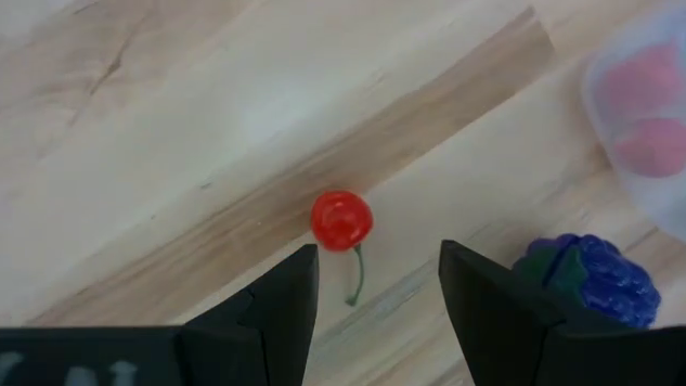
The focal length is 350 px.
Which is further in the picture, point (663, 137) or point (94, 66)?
point (663, 137)

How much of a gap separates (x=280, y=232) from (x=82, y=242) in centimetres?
8.4

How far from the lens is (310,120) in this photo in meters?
0.157

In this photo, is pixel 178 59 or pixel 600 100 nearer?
pixel 178 59

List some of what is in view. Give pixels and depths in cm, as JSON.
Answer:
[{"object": "cherry", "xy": [341, 220], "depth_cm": 14.3}]

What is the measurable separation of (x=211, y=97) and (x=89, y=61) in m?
0.051

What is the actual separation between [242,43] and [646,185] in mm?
208

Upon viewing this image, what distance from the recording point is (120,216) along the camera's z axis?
5.93 inches

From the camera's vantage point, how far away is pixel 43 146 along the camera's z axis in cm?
14.6

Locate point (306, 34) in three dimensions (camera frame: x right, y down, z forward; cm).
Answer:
(-1.6, -7.0, 15.5)

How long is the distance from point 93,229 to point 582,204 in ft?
0.748

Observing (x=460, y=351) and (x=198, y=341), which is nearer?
(x=198, y=341)

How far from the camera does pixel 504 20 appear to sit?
6.44 inches

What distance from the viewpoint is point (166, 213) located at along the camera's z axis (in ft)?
0.500

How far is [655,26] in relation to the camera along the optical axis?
172 mm

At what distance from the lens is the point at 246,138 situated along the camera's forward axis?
0.154 metres

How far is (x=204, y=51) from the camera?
0.494ft

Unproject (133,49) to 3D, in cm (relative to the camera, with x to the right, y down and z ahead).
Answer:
(-8.8, -6.0, 14.8)
